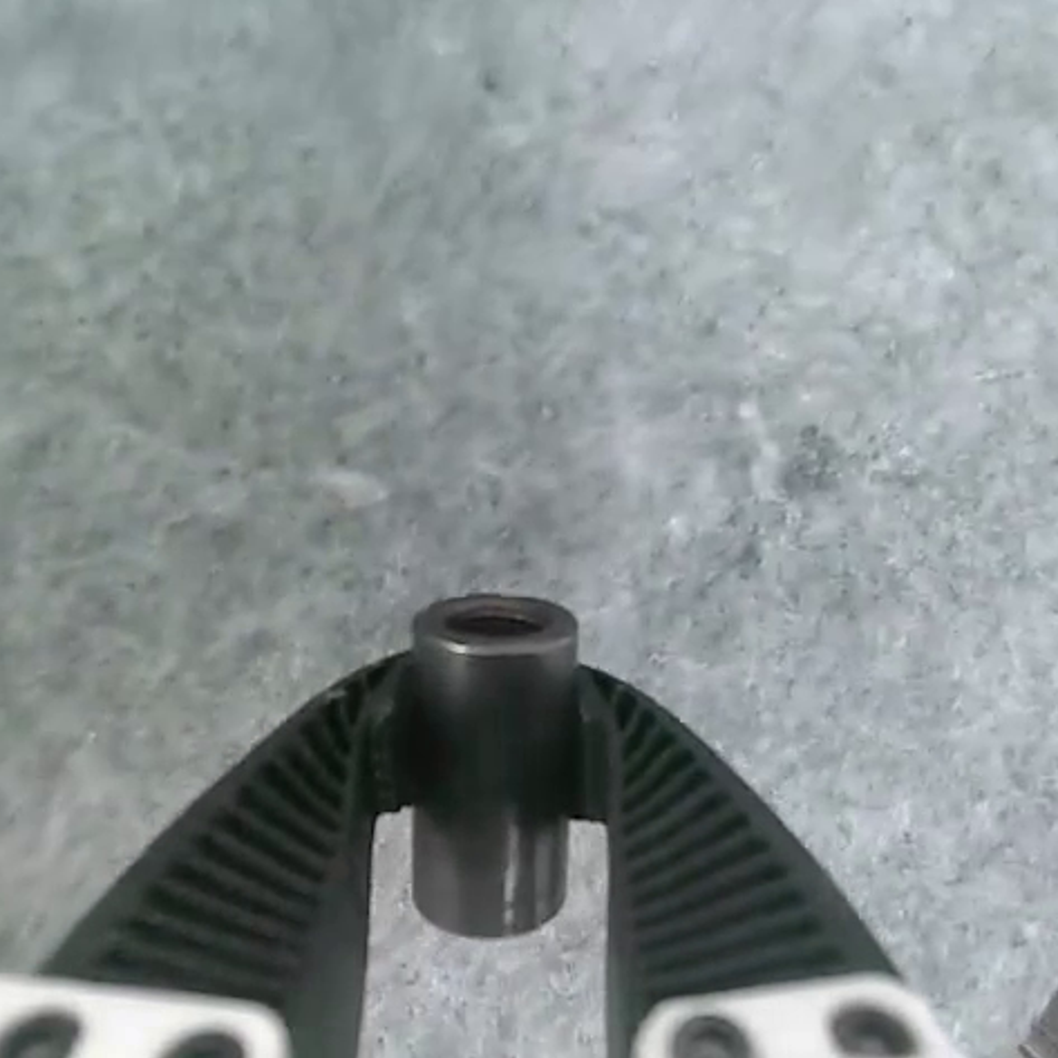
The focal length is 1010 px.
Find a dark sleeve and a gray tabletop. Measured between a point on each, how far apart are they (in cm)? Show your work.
Dark sleeve: pixel (490, 839), depth ≈ 11.8 cm
Gray tabletop: pixel (157, 258), depth ≈ 14.7 cm
Gap in the image plane ≈ 9.1 cm
Depth gap = 14.7 - 11.8 = 2.9 cm
Distance = sqrt(gap in the image plane^2 + depth gap^2) = sqrt(9.1^2 + 2.9^2) = 9.6 cm
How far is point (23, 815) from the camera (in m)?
0.139
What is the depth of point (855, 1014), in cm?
7.7
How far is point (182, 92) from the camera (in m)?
0.148
